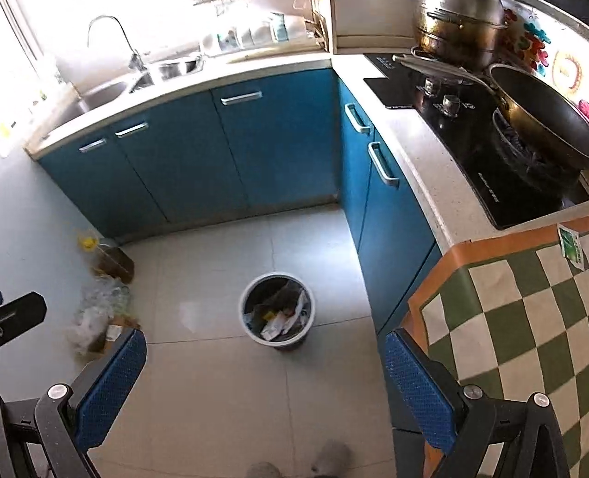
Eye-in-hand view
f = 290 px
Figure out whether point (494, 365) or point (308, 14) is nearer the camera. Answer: point (494, 365)
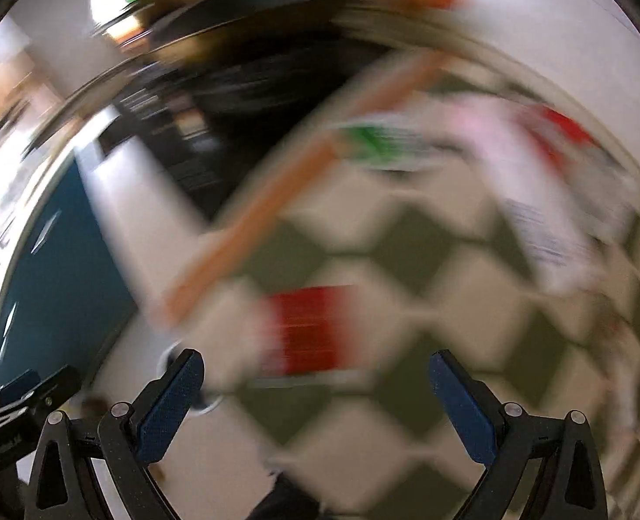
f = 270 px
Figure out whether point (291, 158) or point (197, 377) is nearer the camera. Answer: point (197, 377)
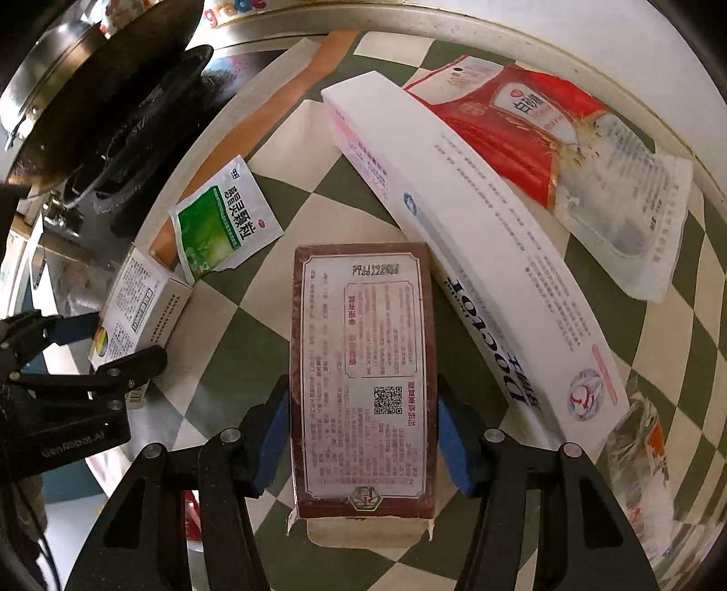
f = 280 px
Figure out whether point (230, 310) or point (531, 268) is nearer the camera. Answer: point (531, 268)
